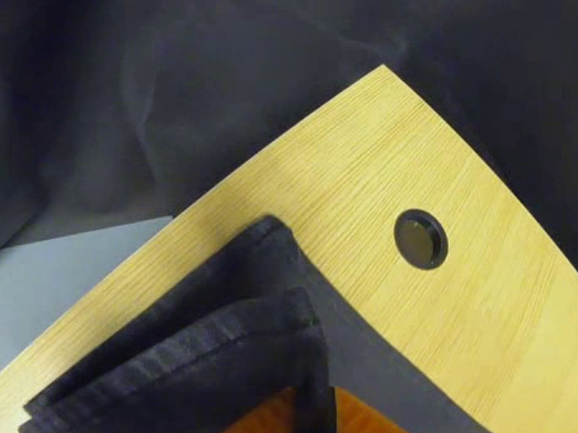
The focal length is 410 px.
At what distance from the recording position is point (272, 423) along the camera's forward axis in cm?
11.3

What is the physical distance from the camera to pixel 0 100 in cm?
42.3

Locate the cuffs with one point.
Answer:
(191, 359)

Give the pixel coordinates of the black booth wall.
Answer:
(140,10)

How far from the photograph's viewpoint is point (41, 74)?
45.0 centimetres

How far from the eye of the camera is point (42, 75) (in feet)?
1.49

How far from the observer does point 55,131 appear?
1.920 feet

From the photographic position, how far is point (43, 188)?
2.334 ft

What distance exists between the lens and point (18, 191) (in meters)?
0.65

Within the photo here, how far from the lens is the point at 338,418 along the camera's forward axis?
0.381 feet
